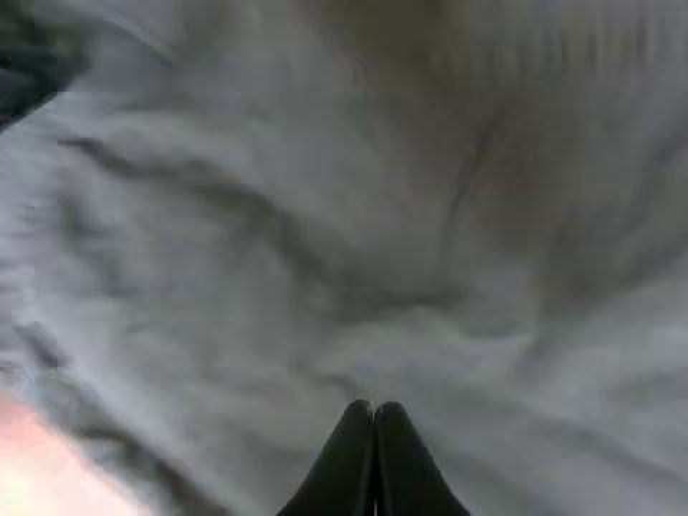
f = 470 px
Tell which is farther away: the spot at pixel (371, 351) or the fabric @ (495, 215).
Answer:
The farther one is the spot at pixel (371, 351).
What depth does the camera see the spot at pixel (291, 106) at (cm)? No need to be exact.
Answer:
It's roughly 20 centimetres from the lens.
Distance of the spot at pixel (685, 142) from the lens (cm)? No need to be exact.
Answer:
Depth: 12 centimetres.
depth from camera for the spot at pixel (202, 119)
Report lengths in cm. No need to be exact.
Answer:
About 23 centimetres.
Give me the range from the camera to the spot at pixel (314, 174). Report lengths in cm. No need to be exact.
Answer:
I'd say 20 centimetres.
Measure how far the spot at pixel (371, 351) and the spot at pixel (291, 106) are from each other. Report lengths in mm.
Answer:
It comes to 109 millimetres.
